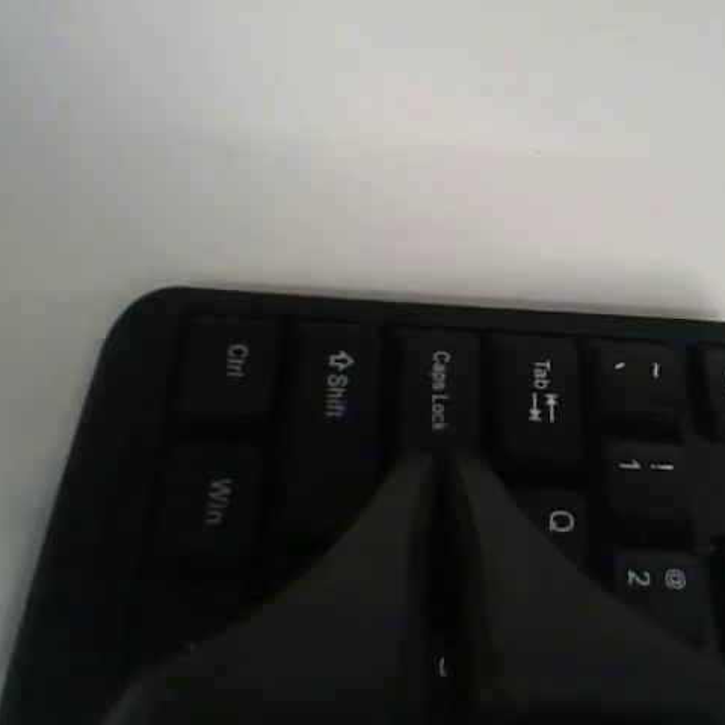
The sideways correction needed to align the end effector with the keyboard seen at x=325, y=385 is 2cm left.
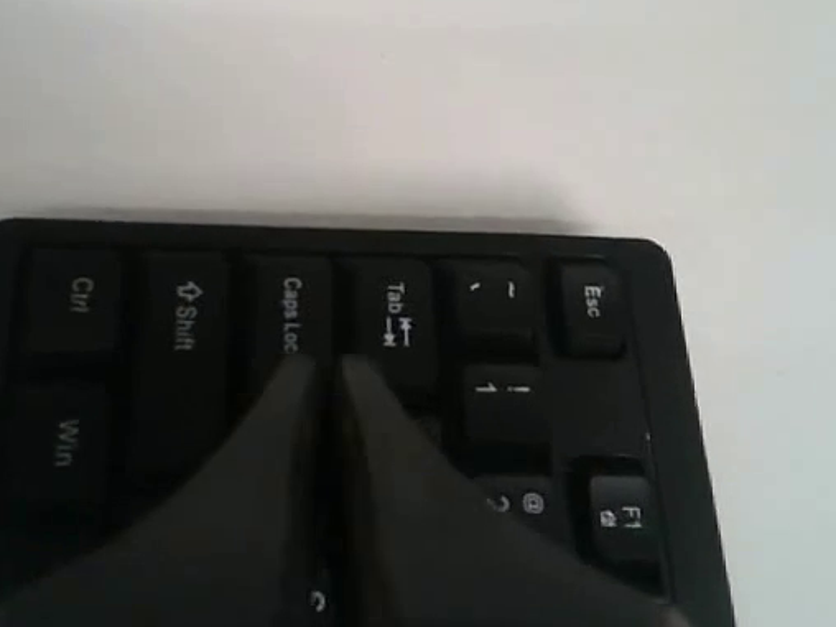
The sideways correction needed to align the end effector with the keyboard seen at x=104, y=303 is 4cm left.
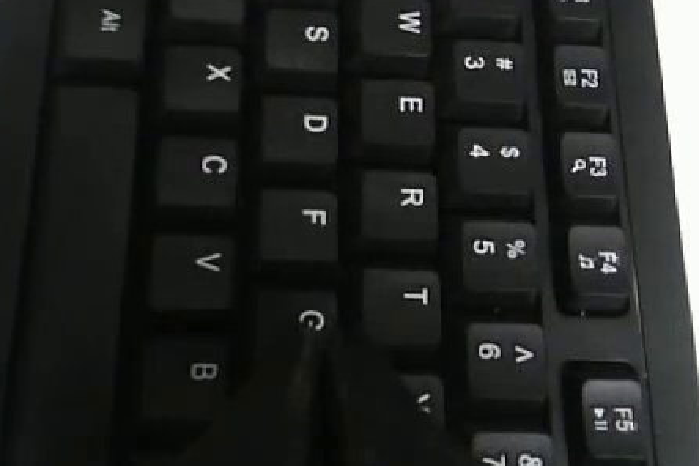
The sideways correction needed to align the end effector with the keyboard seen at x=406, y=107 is 2cm right.
